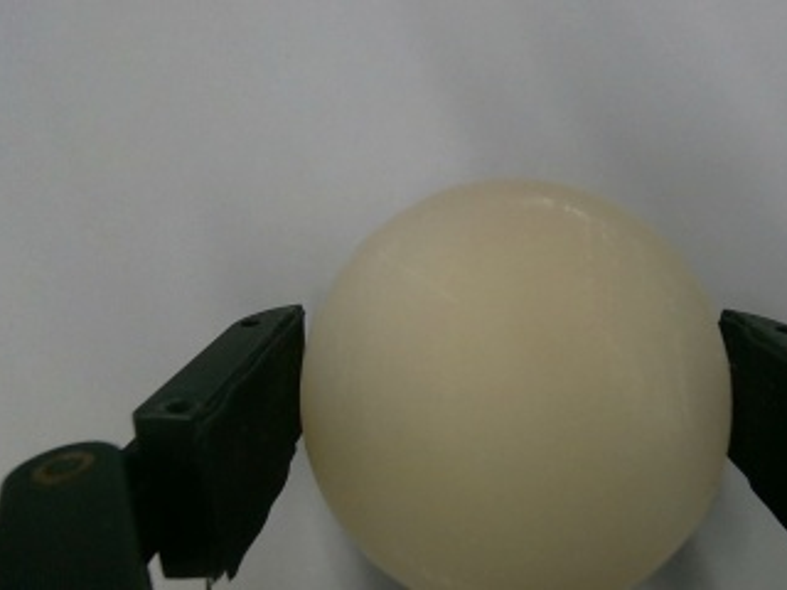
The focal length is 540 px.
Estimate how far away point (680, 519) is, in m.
0.073
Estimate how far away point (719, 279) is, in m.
0.110
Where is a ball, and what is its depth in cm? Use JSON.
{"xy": [517, 374], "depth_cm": 7.0}
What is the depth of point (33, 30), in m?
0.117
